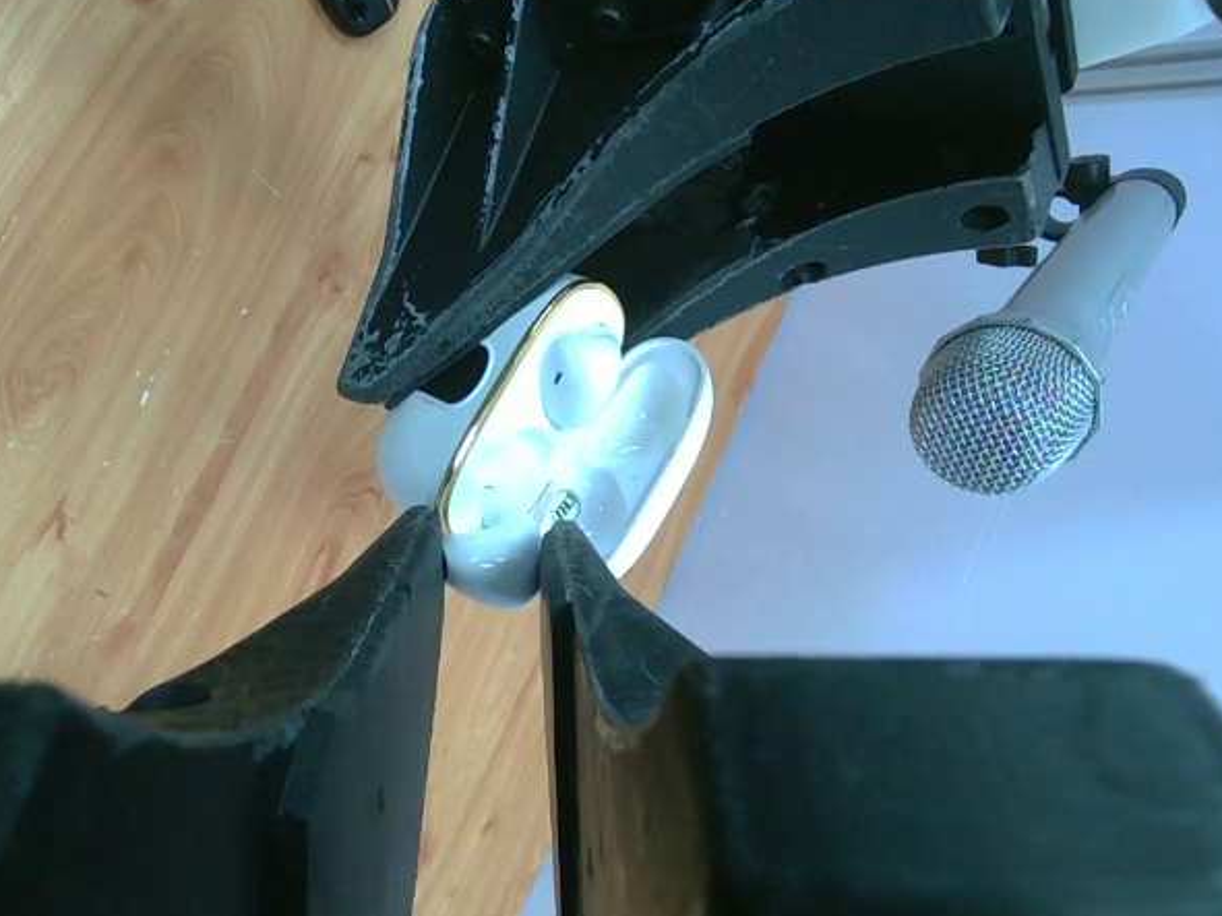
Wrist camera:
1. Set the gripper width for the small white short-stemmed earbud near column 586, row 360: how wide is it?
14 mm
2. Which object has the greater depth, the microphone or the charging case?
the microphone
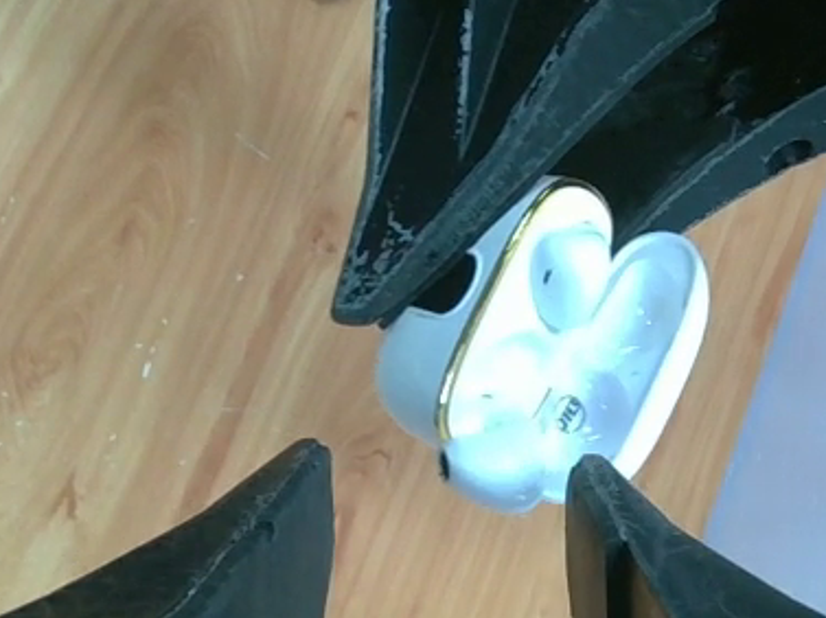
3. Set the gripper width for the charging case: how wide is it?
61 mm
